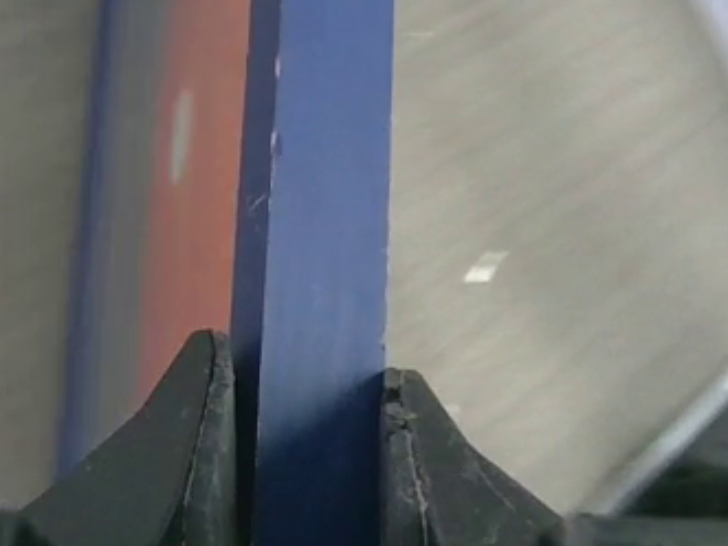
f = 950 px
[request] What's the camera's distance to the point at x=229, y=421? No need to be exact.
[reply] 0.12 m from the camera.
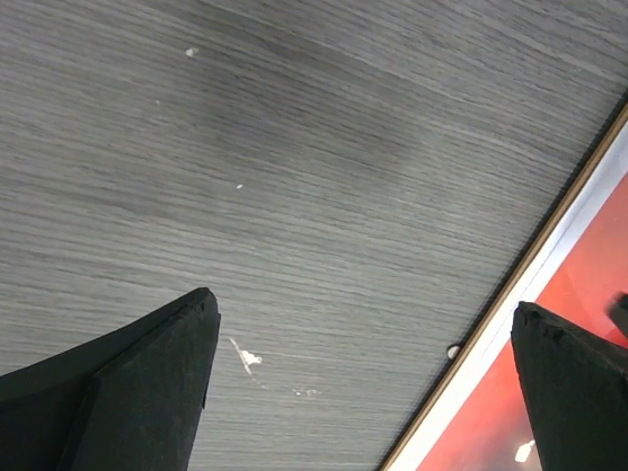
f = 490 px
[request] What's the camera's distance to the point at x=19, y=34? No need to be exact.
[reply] 0.14 m from the camera.
